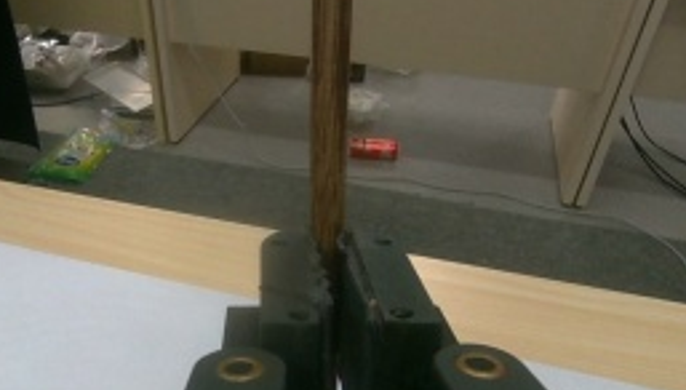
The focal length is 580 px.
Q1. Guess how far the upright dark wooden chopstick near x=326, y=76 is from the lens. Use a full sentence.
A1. The distance between the lens and the upright dark wooden chopstick near x=326, y=76 is 0.08 m.

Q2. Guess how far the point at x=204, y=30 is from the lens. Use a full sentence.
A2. The distance between the lens and the point at x=204, y=30 is 1.61 m.

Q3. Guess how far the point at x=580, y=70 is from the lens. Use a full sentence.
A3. The distance between the lens and the point at x=580, y=70 is 1.49 m.

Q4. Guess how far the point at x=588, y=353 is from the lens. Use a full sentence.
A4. The distance between the lens and the point at x=588, y=353 is 0.36 m.

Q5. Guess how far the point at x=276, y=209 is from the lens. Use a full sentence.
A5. The distance between the lens and the point at x=276, y=209 is 1.55 m.

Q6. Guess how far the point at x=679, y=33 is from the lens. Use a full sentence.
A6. The distance between the lens and the point at x=679, y=33 is 1.38 m.

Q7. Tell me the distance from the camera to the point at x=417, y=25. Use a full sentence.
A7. The depth of the point at x=417, y=25 is 1.49 m.

